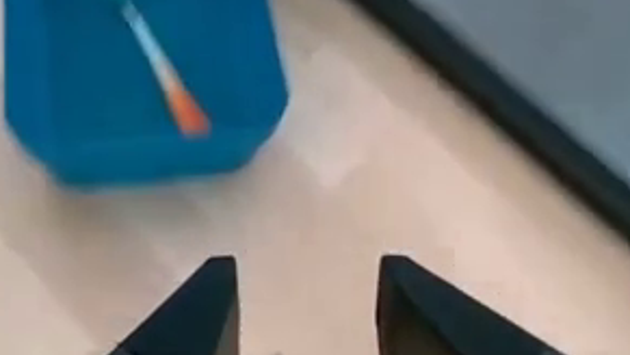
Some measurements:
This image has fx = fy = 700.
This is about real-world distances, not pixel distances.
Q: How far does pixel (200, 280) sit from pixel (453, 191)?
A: 31.4 cm
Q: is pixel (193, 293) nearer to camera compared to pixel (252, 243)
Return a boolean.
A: True
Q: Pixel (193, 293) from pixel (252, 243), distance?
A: 27.1 cm
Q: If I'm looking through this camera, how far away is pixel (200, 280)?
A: 9.1 cm
